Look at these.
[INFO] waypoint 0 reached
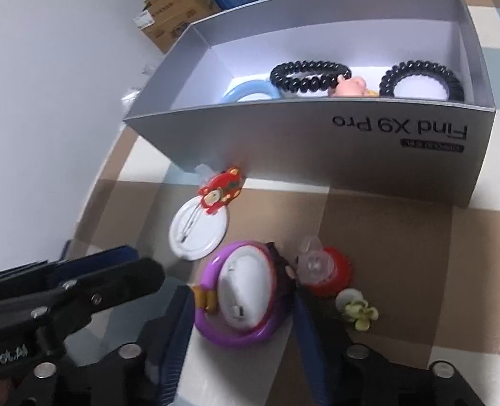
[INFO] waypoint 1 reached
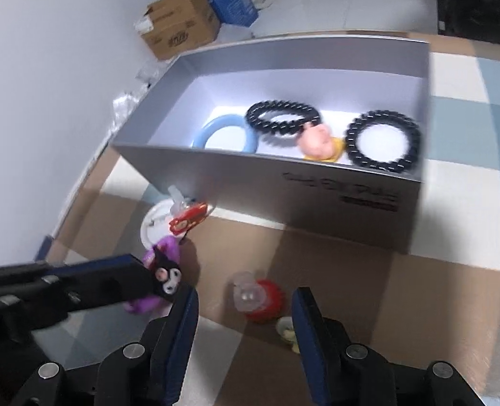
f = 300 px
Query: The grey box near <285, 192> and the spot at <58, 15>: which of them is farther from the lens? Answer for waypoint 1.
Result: the spot at <58, 15>
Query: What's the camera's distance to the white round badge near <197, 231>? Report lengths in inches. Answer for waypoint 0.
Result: around 6.9 inches
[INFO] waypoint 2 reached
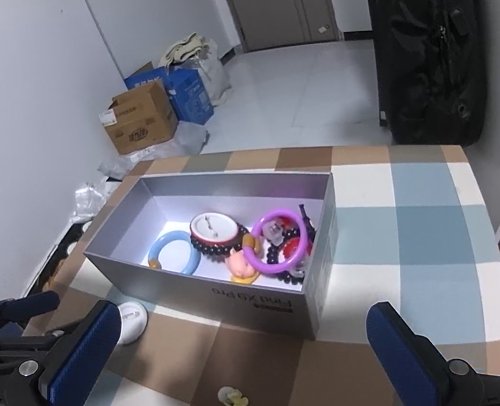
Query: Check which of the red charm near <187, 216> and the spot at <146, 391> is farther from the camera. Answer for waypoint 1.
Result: the red charm near <187, 216>
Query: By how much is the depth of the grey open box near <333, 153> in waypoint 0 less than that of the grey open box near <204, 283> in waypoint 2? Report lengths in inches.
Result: 1.7 inches
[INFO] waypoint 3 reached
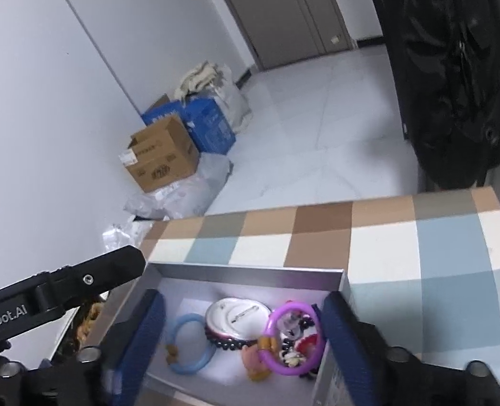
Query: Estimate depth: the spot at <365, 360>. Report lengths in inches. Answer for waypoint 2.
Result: around 6.1 inches
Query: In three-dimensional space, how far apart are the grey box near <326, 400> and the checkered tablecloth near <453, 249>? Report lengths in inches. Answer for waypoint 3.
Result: around 6.3 inches
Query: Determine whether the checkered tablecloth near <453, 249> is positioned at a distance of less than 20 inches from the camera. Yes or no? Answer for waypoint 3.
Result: yes
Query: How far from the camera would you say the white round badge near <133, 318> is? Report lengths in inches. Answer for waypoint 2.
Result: around 8.7 inches
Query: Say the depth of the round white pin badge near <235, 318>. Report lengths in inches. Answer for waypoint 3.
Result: around 8.9 inches
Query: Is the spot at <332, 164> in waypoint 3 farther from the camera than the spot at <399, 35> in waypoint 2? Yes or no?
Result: yes
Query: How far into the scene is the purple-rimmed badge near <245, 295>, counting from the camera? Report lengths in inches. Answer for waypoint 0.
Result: around 5.1 inches
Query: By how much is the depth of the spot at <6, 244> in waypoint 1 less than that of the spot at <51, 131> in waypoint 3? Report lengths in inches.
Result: 7.7 inches
